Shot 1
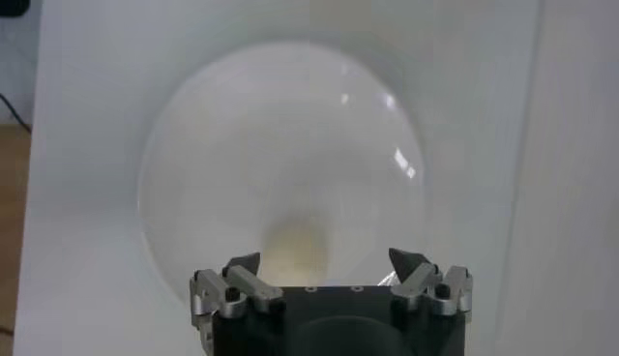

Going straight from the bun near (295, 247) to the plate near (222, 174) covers 11.5 centimeters.
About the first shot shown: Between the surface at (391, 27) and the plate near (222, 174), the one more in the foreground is the plate near (222, 174).
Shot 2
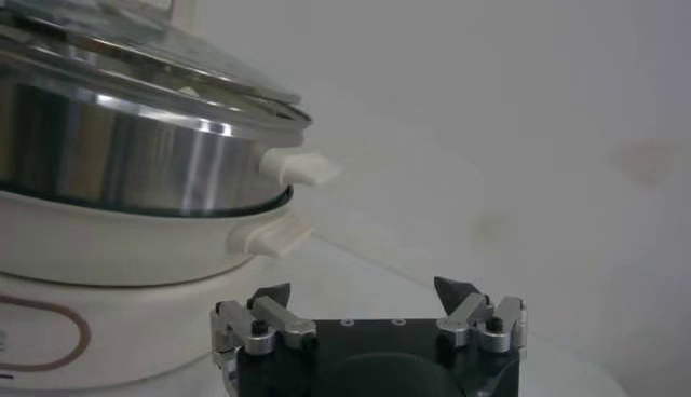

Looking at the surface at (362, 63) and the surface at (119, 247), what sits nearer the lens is the surface at (119, 247).
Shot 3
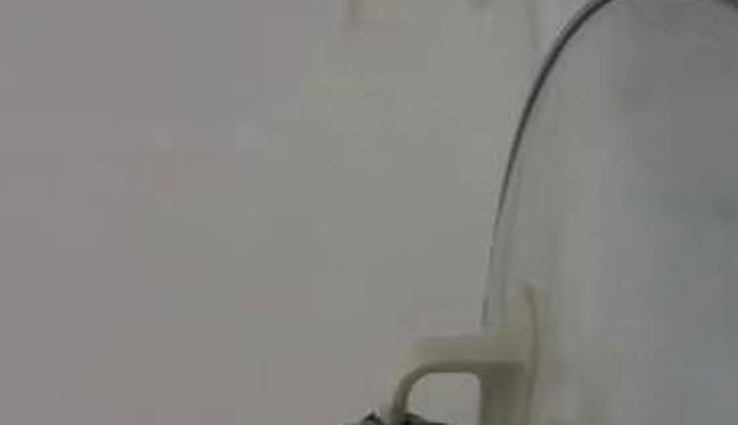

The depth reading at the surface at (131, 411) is 60.0 centimeters.
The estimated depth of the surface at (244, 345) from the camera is 59.8 centimeters.
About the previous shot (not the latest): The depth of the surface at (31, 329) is 22.0 centimeters.
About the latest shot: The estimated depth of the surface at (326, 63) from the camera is 58.7 centimeters.
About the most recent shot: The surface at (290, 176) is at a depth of 59.1 centimeters.
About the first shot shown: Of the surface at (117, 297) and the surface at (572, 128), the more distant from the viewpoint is the surface at (572, 128).
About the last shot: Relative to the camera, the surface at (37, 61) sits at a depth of 58.1 centimeters.
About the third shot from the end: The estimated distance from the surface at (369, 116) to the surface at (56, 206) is 33.0 centimeters.
